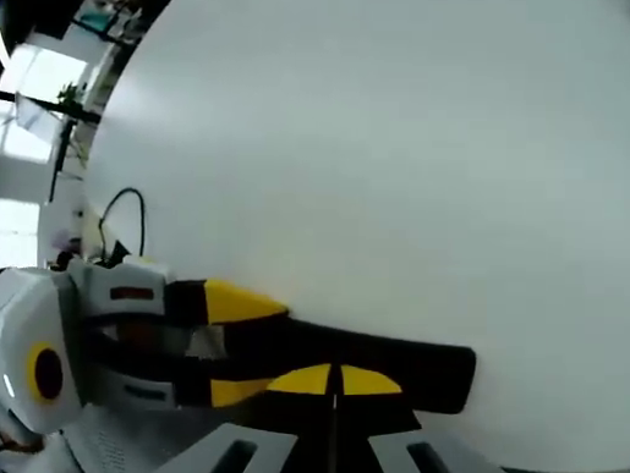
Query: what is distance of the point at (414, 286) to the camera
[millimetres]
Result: The depth is 123 mm.
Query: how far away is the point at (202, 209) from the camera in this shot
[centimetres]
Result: Somewhere near 20.0 cm.
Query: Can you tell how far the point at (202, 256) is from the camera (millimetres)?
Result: The point at (202, 256) sits about 194 mm away.
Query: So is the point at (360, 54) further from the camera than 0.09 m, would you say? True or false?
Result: True
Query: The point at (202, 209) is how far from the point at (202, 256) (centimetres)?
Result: About 3.8 cm, straight-line.
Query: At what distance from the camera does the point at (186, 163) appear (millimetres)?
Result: Approximately 220 mm.
